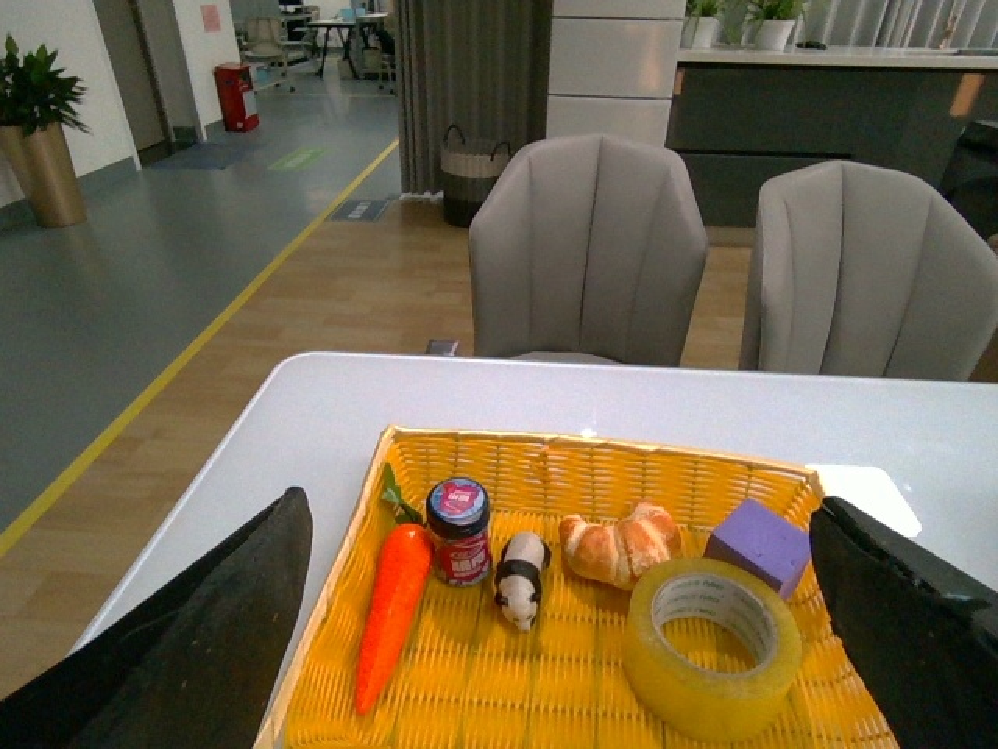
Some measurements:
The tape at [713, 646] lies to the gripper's right.
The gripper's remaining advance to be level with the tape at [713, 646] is 21.6 cm.
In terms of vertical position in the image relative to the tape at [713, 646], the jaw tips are further up.
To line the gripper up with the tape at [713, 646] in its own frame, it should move 14.8 cm right and 32.1 cm down.
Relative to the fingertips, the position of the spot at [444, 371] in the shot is higher.
